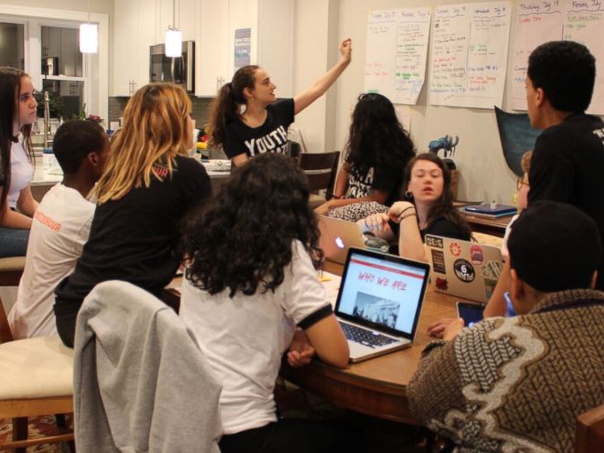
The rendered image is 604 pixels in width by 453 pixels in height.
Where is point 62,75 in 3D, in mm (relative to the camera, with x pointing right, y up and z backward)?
(-2549, 1610, -8195)

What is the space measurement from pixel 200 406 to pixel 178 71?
578 cm

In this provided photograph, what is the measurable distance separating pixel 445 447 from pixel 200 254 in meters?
0.71

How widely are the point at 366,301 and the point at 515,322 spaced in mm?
802

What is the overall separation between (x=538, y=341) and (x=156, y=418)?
0.76 m

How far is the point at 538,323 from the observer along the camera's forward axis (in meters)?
1.26

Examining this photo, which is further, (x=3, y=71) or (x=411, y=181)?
(x=3, y=71)

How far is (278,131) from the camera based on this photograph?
4.01 meters

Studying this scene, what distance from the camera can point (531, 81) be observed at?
198 centimetres

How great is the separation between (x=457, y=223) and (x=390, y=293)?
28.1 inches

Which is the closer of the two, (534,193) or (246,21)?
(534,193)

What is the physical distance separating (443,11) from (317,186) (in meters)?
1.38

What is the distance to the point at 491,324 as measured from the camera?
1.30m

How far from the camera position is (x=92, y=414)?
5.77 feet

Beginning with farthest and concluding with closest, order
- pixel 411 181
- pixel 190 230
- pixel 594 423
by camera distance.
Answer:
pixel 411 181 → pixel 190 230 → pixel 594 423

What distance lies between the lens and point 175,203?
2297 mm

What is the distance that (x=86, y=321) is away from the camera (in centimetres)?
165

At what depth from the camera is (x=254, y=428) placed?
178 centimetres

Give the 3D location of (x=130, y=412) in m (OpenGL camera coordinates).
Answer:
(-0.36, -0.39, -1.60)

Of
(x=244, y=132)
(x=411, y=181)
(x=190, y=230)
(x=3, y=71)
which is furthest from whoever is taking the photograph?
(x=244, y=132)

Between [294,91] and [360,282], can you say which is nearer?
[360,282]

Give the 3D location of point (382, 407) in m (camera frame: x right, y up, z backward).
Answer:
(0.19, -0.42, -1.73)

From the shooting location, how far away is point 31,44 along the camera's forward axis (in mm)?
7970
